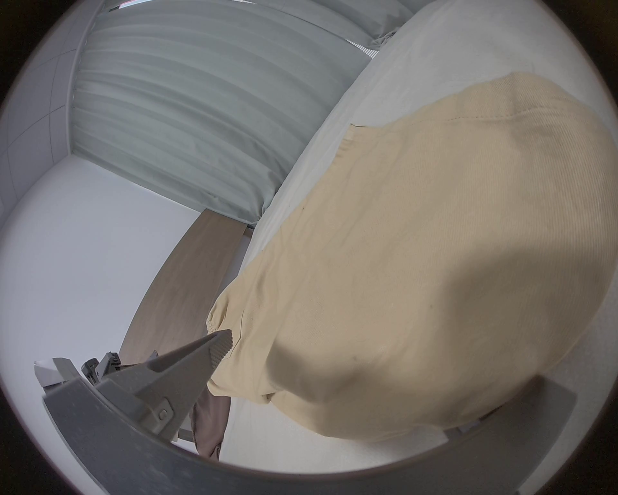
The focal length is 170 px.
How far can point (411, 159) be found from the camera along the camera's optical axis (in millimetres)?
86

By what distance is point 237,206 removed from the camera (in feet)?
4.130

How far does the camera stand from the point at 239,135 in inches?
35.82

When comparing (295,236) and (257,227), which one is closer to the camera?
(295,236)

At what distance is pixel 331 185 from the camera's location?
18.5 cm

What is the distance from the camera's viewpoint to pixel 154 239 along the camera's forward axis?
907mm

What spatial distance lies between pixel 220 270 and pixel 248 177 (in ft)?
2.196

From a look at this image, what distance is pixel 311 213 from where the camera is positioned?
0.623 ft

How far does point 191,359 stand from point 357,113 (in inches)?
15.46

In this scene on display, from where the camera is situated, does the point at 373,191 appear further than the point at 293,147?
No

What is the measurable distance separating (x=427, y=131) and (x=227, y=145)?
3.895ft

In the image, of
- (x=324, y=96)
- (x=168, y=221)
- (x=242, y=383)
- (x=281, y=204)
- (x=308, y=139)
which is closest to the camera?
(x=242, y=383)

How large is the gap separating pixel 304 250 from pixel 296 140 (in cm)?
101.5

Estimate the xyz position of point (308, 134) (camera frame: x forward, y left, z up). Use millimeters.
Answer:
(895, -5, 690)

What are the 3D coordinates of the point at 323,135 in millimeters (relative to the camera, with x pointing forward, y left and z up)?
(500, -53, 383)

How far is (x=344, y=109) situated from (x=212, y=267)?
3.587 ft

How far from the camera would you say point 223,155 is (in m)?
0.970

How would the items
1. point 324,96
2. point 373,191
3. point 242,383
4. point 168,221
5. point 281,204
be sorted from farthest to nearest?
point 168,221 → point 324,96 → point 281,204 → point 242,383 → point 373,191

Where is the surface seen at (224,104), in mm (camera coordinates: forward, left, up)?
(727, 491, 849)

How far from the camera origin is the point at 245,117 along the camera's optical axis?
80.5 cm

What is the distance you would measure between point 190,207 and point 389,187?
1.561 m

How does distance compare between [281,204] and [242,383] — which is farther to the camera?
[281,204]

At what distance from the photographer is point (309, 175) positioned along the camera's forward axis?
14.84 inches
